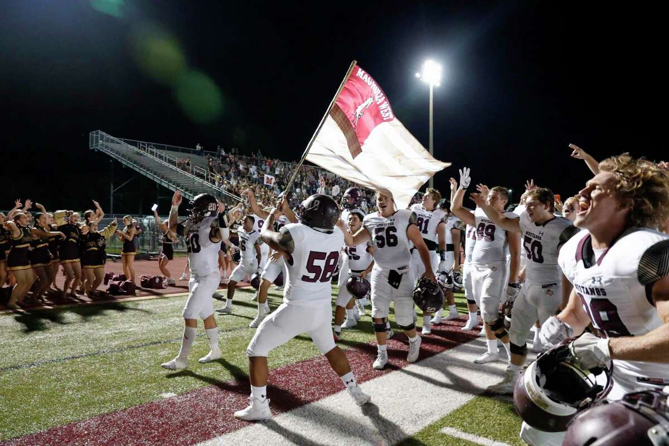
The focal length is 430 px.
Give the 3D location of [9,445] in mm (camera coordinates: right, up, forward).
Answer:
(-2667, -1821, 3510)

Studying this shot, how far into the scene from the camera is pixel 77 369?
5.36m

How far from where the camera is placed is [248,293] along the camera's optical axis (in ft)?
37.6

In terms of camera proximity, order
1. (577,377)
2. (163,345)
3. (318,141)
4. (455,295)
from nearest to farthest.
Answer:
(577,377) → (318,141) → (163,345) → (455,295)

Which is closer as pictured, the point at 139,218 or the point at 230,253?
the point at 230,253

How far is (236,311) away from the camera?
9102 mm

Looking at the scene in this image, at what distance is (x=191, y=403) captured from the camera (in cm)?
435

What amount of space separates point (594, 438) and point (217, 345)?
5057 millimetres

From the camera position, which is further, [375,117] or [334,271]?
[375,117]

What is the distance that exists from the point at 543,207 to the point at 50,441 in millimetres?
5065

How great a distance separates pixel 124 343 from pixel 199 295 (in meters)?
2.11

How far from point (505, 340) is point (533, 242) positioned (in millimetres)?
1534

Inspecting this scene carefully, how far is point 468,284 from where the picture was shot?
732 cm

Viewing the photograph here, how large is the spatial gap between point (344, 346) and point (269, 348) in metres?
2.81

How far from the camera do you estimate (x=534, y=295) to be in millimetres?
4496

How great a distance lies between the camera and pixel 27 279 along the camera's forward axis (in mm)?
8945

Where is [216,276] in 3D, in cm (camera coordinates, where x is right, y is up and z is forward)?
(-156, -71, 565)

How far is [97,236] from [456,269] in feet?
27.5

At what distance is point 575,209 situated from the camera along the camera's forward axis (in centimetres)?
628

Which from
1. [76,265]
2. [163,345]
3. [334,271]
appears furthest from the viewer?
[76,265]

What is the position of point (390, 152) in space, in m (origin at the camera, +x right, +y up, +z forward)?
(0.79, 0.99, 6.04)

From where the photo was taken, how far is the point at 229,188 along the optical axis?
26.9 meters
